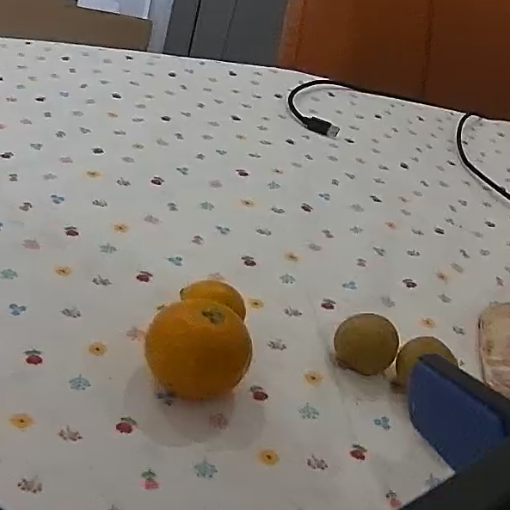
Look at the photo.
Edge to edge, the large orange at [199, 353] spans thirty-eight millimetres.
The depth of the large orange at [199, 353] is two hundred fifteen millimetres.
Between the large orange at [199, 353] and the dotted tablecloth at [3, 185], the distance is one hundred fifty-nine millimetres.
